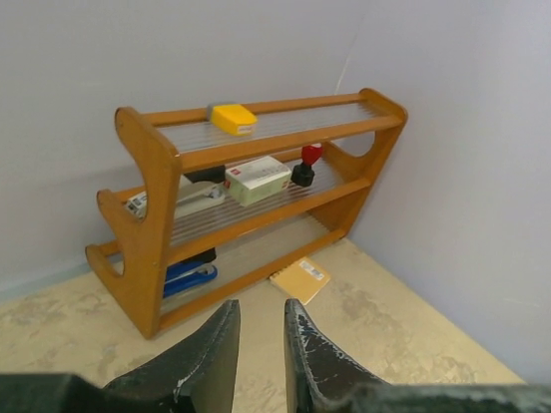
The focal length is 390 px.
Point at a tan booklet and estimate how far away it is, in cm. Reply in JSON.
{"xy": [303, 278], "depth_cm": 73.1}
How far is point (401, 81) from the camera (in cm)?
74.0
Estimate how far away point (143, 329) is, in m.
0.55
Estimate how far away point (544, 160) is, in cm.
61.8
